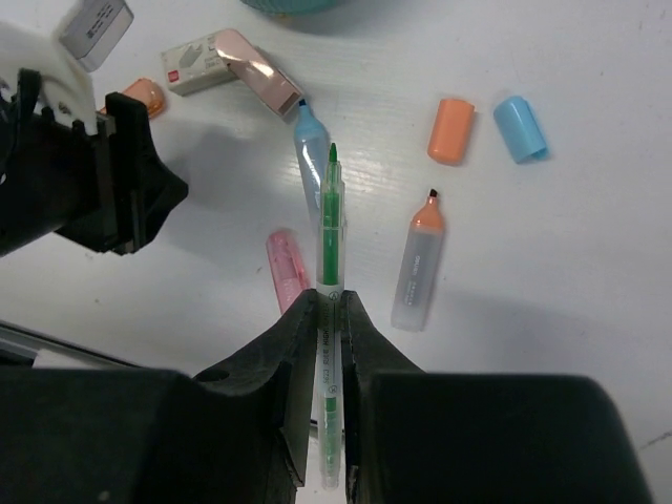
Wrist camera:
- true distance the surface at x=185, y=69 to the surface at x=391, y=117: 16 cm.
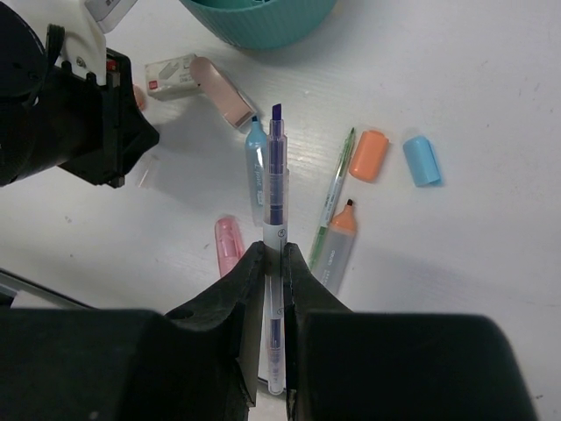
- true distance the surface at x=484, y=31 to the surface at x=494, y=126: 8 cm.
